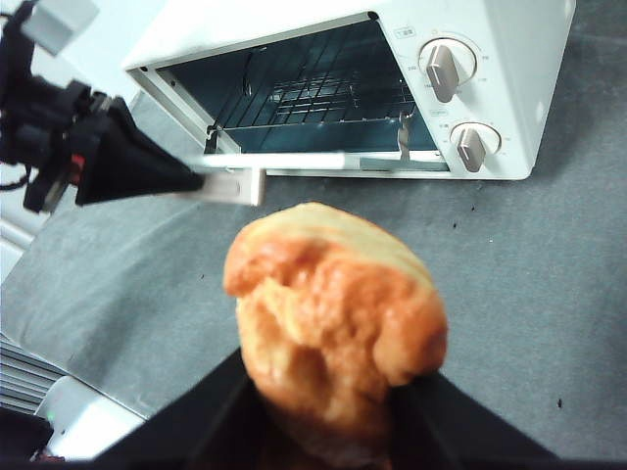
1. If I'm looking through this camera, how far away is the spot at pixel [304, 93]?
Close to 53.0 cm.
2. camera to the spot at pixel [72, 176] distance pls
The camera is 37.1 cm from the spot at pixel [72, 176].
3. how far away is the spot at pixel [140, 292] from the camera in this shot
It's 57.5 cm away.
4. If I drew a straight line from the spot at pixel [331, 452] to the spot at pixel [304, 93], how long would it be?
The distance is about 49.3 cm.
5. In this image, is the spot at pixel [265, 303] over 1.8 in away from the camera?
Yes
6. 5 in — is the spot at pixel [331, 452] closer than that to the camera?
Yes
